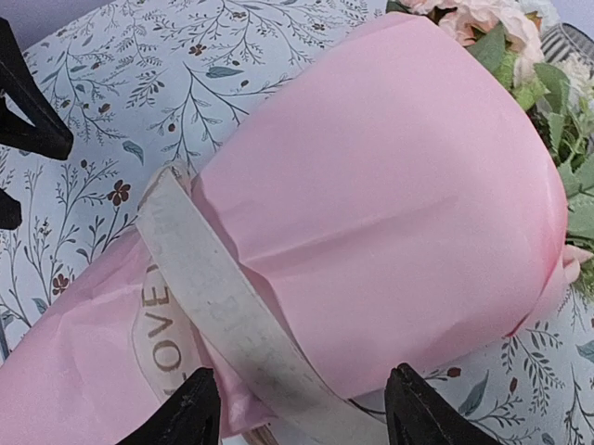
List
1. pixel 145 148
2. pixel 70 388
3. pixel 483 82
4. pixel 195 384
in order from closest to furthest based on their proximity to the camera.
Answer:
pixel 195 384, pixel 70 388, pixel 483 82, pixel 145 148

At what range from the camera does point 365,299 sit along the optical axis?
0.349ft

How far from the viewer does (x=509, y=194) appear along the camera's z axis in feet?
0.371

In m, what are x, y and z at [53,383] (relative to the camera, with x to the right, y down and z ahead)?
(-0.114, 0.075, 0.102)

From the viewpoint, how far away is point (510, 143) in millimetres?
120

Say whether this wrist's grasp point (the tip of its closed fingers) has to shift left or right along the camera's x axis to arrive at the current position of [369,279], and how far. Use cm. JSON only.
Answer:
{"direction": "right", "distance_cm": 2.3}

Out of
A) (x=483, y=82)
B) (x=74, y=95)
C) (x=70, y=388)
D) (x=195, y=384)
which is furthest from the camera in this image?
(x=74, y=95)

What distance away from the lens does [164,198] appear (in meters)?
0.119

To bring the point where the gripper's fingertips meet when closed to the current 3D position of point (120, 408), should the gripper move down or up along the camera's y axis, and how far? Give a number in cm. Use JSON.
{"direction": "down", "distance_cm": 2.8}

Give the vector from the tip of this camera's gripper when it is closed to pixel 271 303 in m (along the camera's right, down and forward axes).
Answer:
(-0.011, -0.023, 0.015)

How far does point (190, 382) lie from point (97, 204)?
0.553 ft

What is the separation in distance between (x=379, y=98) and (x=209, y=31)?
9.41 inches

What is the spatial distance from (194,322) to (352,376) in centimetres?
6.2

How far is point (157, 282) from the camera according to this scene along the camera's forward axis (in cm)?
10.7

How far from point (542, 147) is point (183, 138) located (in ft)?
0.749

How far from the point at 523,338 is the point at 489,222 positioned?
12.3 cm

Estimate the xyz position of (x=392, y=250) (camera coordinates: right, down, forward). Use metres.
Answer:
(0.033, 0.011, 0.108)

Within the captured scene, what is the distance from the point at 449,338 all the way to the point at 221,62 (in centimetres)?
27.3

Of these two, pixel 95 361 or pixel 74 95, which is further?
pixel 74 95

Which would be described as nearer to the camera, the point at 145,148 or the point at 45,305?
the point at 45,305

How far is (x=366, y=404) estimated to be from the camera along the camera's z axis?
5.90 inches

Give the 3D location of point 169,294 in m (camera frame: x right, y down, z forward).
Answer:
(-0.047, 0.027, 0.106)

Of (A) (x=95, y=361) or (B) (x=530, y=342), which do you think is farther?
(B) (x=530, y=342)

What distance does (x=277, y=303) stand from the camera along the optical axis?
0.356 feet

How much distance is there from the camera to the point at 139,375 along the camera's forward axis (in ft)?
0.343

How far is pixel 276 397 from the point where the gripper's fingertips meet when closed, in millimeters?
22

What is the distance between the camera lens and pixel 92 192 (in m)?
0.197
